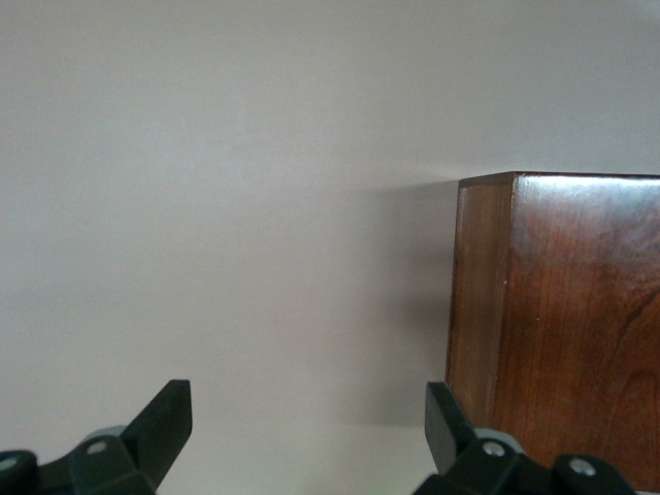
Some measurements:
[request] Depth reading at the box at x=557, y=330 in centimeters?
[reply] 41.8cm
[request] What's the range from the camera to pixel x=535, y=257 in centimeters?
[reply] 40.9cm
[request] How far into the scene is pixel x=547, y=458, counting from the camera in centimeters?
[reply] 43.7cm
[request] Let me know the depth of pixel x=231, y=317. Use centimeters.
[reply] 65.6cm
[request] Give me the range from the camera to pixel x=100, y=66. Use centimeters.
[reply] 61.5cm
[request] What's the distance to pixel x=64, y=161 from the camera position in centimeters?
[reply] 63.6cm
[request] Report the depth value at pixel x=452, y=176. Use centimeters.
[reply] 61.0cm
